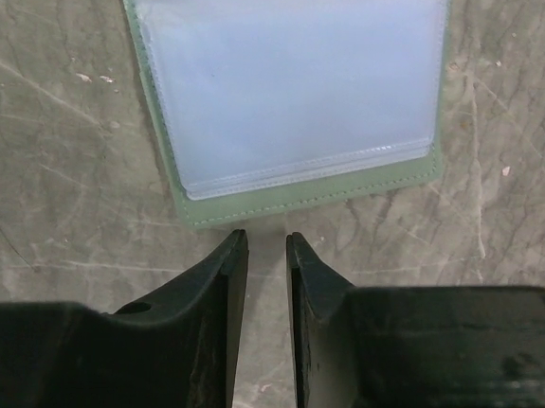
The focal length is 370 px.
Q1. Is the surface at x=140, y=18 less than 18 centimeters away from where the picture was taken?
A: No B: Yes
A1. B

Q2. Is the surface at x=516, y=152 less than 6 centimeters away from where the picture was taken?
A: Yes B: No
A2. B

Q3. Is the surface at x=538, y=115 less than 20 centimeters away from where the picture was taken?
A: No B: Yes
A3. B

